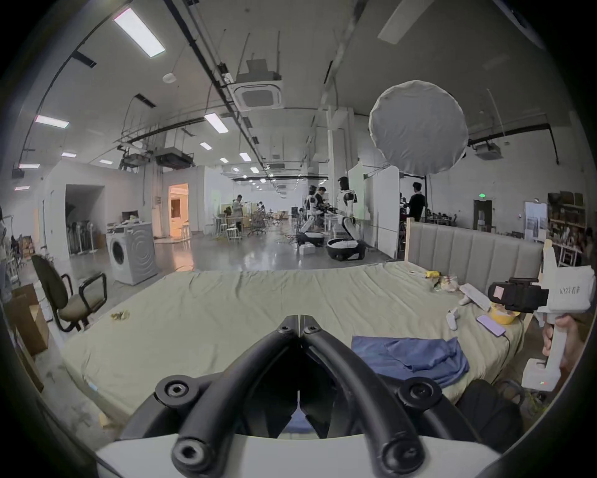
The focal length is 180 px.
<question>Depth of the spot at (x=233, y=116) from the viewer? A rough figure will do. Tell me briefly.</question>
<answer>I'd say 3.8m.</answer>
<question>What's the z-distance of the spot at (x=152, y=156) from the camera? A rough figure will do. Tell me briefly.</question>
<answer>Its depth is about 4.9m.</answer>
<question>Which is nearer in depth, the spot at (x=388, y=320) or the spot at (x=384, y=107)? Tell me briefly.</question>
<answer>Pretty sure it's the spot at (x=388, y=320).</answer>
